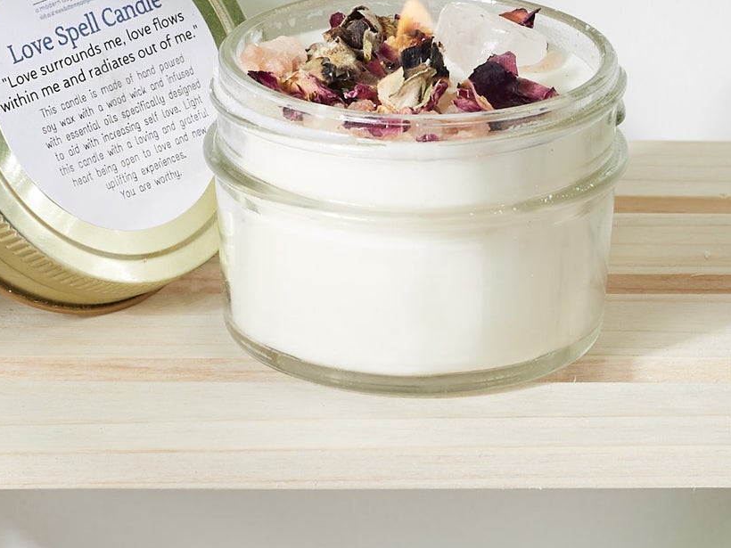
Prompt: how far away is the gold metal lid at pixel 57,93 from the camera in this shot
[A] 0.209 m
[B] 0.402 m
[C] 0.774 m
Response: B

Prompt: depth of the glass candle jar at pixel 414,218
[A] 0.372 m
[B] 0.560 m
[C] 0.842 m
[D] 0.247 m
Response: A

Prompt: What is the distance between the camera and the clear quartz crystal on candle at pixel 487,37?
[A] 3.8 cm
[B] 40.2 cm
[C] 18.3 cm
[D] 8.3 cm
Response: B

